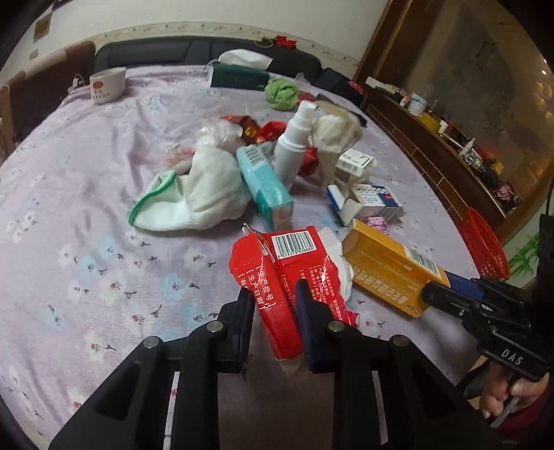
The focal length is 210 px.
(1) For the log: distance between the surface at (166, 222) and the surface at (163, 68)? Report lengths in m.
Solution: 0.601 meters
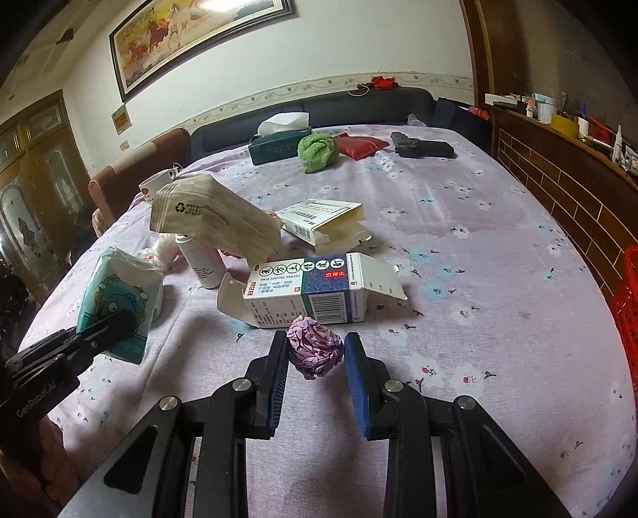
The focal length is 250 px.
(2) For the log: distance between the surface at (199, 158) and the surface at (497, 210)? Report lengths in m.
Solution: 1.917 meters
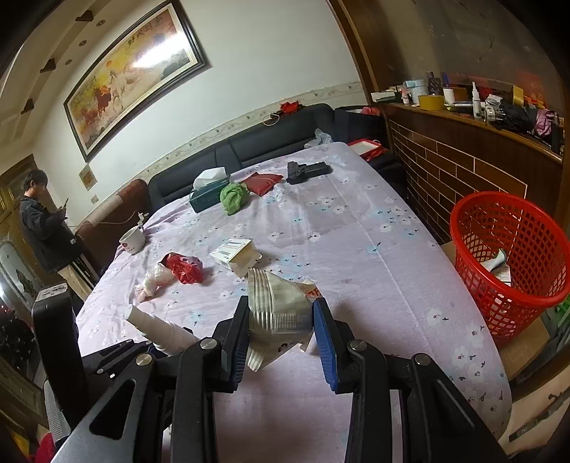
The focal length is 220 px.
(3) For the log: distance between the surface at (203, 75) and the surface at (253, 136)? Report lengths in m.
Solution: 0.770 meters
